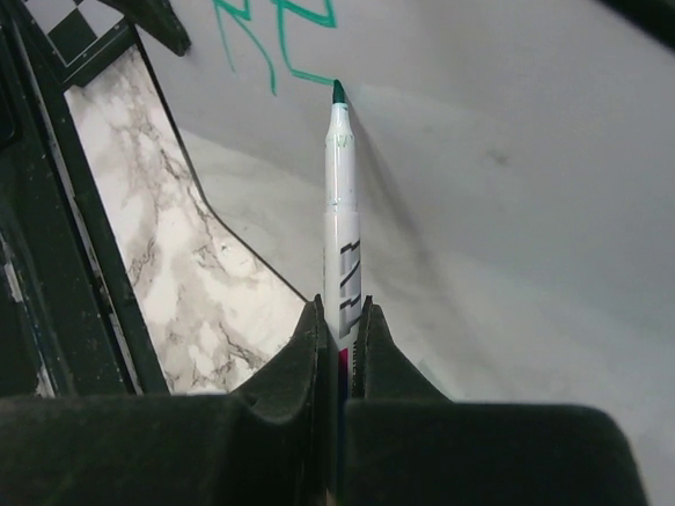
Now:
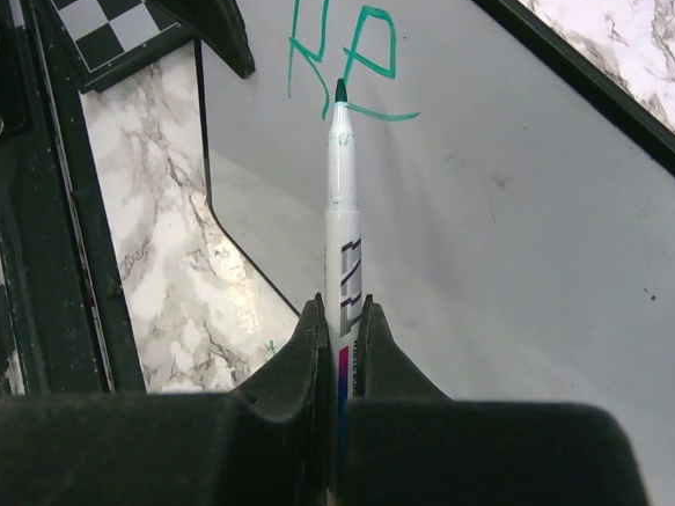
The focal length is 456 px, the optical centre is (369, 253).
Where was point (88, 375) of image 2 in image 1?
[114, 385]
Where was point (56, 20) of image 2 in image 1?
[24, 14]
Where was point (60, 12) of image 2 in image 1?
[27, 4]
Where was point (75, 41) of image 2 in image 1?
[47, 34]
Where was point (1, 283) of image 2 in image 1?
[19, 299]
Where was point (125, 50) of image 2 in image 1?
[98, 36]
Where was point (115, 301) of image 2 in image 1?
[131, 307]
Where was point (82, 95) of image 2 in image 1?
[66, 92]
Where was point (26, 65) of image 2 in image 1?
[7, 68]
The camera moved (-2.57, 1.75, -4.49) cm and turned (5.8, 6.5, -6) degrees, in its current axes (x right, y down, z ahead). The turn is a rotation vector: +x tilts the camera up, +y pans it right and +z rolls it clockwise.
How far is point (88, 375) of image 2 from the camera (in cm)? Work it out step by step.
In image 1: (114, 385)
Lens distortion: small
Without the rotation = (114, 385) rotated by (-5.8, -6.5, 6) degrees = (14, 415)
Disparity in x = 14 - 88 = -74 px
Pixels from centre = 14 - 369 = -355 px
Depth = (focal length * move right - pixels from centre * move ahead) / disparity = (456 * (-2.57) - (-355) * (-4.49)) / (-74) = (-1171.92 - 1593.95) / (-74) = -2765.87 / (-74) = 37.4 cm
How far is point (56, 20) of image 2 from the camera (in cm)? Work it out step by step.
In image 1: (24, 14)
Lens distortion: small
Without the rotation = (24, 14) rotated by (-5.8, -6.5, 6) degrees = (-16, 13)
Disparity in x = -16 - 56 = -72 px
Pixels from centre = -16 - 369 = -385 px
Depth = (focal length * move right - pixels from centre * move ahead) / disparity = (456 * (-2.57) - (-385) * (-4.49)) / (-72) = (-1171.92 - 1728.65) / (-72) = -2900.57 / (-72) = 40.3 cm
